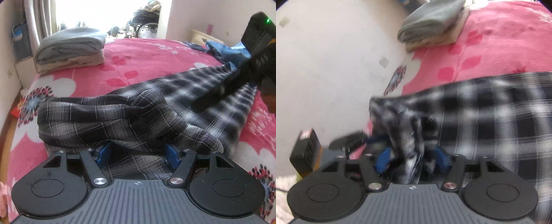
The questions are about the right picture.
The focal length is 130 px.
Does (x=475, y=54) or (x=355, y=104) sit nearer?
(x=475, y=54)

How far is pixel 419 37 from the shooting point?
346 mm

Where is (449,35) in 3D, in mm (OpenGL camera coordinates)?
(92, 224, -285)

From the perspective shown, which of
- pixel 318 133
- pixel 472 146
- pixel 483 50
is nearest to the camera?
pixel 472 146

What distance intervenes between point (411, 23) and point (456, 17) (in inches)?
5.60

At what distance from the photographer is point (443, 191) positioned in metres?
0.056

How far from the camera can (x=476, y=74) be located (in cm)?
22.9

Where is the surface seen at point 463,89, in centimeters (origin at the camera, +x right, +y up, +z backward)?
(8.3, 5.1, -20.7)

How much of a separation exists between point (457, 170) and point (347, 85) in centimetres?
107.9

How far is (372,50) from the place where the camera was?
982 millimetres

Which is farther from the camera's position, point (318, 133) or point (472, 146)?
point (318, 133)

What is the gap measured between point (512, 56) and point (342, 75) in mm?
1069

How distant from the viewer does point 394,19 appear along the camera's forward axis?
1009 millimetres

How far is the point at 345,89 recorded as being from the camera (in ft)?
3.021

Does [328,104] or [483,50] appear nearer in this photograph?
[483,50]

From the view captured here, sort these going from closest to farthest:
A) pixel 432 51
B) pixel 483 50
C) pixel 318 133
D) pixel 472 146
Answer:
1. pixel 472 146
2. pixel 483 50
3. pixel 432 51
4. pixel 318 133

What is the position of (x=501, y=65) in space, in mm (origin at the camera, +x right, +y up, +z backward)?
(172, 108, -200)

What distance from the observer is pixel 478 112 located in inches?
6.98

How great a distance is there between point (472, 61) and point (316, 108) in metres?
1.046

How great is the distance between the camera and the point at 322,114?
0.824 m

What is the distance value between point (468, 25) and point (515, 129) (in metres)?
0.348

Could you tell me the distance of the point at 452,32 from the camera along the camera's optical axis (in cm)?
27.8

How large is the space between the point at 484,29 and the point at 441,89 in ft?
0.818
